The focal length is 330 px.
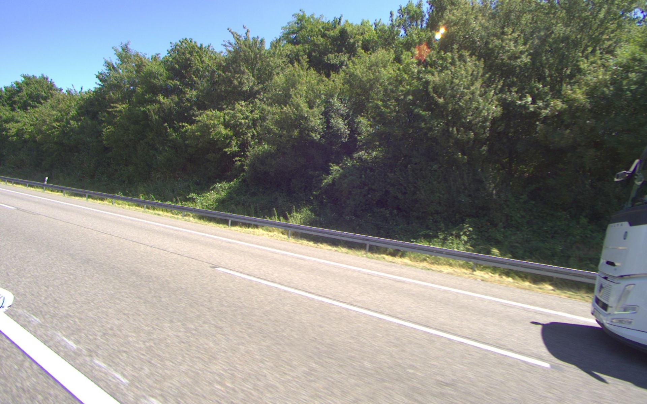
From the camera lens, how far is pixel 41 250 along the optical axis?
6.80m

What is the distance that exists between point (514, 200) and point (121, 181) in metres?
32.7

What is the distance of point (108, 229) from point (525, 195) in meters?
17.7

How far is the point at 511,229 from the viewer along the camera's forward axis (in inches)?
604

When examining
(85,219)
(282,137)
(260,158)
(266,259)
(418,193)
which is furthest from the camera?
(260,158)

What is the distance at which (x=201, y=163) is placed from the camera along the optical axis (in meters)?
28.6

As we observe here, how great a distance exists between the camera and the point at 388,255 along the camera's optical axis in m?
14.8

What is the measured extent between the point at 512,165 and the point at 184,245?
54.3ft

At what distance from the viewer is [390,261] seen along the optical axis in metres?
12.3

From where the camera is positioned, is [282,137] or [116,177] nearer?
[282,137]

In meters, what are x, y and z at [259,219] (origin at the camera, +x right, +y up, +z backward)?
(-3.87, -0.49, -19.56)

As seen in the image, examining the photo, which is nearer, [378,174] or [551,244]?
[551,244]

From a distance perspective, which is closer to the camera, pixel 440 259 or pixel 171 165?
pixel 440 259

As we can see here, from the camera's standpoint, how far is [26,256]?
6.17 meters

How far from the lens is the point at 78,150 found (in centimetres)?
3803

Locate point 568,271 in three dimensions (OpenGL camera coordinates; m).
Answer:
(7.28, -1.74, -9.92)

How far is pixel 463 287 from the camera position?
349 inches

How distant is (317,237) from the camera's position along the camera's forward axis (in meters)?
16.7

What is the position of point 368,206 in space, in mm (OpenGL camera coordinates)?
(2366, 250, -18045)

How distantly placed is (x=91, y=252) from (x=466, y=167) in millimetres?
15028

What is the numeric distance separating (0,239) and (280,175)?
16.2m

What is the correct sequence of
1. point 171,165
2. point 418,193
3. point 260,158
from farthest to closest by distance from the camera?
point 171,165 > point 260,158 > point 418,193

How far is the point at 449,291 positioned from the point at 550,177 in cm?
1431
